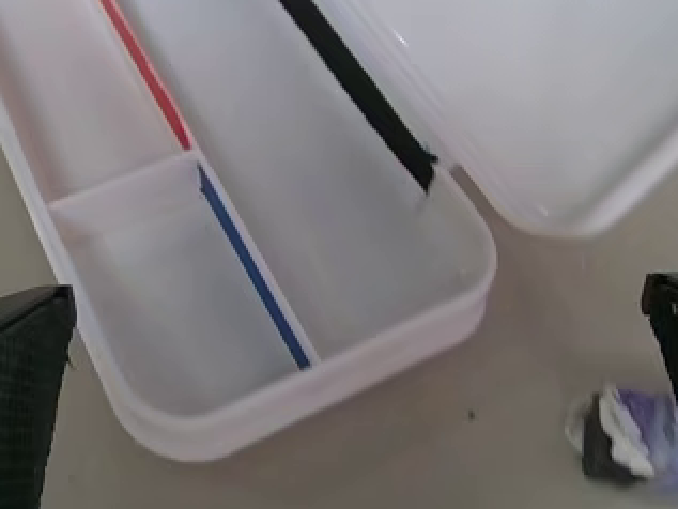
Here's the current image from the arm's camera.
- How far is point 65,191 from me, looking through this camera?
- Approx. 7.8 in.
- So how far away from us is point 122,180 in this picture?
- Approx. 7.2 in.
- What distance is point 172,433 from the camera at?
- Approx. 6.1 in.
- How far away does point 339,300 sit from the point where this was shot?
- Approx. 7.3 in.
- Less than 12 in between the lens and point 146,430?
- Yes.
